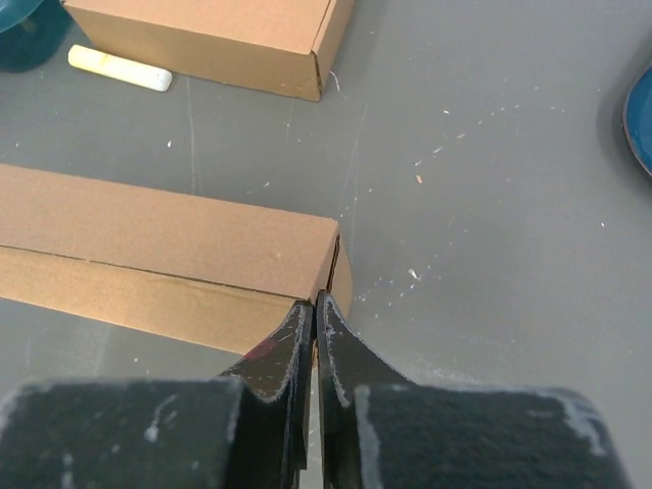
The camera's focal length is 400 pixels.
How far left/right must the TCP travel to sit in line with the box @ (x=209, y=272) (m)? Number only. Use signs: + is right.
-0.045
Operator question: is the yellow marker @ (x=89, y=60) to the gripper's left in this view? Yes or no?
Yes
From the fingertips, how far forward (along the gripper axis) is the yellow marker @ (x=89, y=60) (m)? Number only.
0.341
what's the forward distance to the box @ (x=209, y=272) from the fingertips along the gripper's axis
Use m. Number only.
0.019
